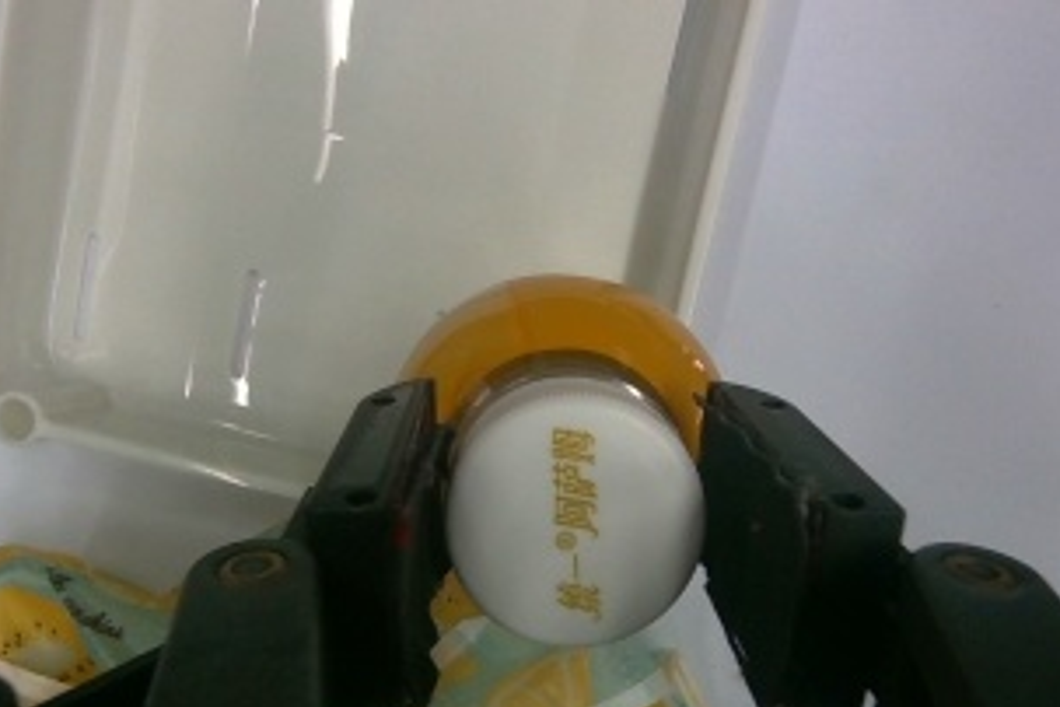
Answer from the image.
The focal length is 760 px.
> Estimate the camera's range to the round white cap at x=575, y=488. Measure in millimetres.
about 91 millimetres
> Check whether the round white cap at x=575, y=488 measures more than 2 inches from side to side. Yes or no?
no
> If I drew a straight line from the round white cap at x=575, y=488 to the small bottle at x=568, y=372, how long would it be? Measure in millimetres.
about 15 millimetres
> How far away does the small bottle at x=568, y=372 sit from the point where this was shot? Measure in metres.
about 0.095 metres
